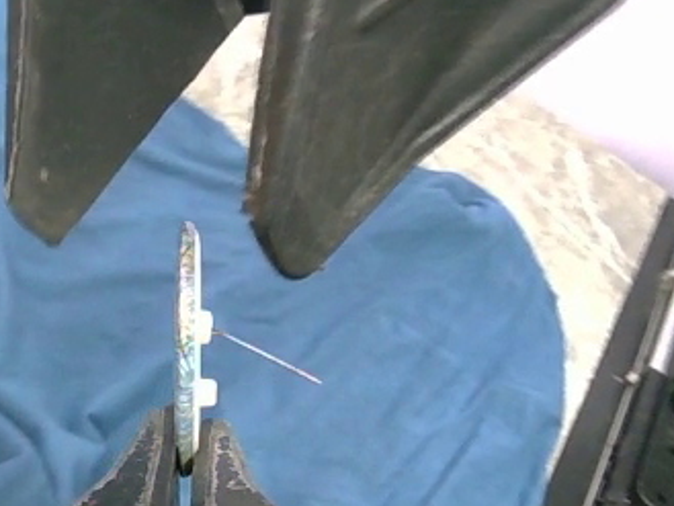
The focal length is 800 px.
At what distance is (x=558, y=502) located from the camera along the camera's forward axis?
0.45 m

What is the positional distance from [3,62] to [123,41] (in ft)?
1.24

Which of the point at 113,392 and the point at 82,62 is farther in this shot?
the point at 113,392

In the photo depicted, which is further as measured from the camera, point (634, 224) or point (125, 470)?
point (634, 224)

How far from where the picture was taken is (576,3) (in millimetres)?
139

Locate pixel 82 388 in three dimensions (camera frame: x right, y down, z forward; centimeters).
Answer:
(-12.0, 6.4, 36.4)

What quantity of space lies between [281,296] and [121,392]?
0.403ft

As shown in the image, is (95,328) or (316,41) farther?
(95,328)

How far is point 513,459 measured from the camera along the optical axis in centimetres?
43.3

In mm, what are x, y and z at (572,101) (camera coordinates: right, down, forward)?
(204, -131, 757)

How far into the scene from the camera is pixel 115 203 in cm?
45.2

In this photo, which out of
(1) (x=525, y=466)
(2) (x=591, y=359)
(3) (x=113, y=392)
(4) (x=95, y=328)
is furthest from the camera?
(2) (x=591, y=359)

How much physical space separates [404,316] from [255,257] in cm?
9.5

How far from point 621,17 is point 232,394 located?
1.652ft

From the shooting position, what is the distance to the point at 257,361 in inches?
16.44

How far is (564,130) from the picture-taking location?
72.0cm

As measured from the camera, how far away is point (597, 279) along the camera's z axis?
1.950 feet

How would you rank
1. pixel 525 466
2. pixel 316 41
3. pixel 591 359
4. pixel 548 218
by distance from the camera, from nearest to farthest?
pixel 316 41
pixel 525 466
pixel 591 359
pixel 548 218

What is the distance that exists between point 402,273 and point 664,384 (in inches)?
7.40

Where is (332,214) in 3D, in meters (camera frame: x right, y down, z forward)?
(-0.001, -0.005, 0.114)

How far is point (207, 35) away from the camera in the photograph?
0.18m

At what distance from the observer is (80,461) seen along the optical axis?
306mm

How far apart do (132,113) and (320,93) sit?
2.90 inches
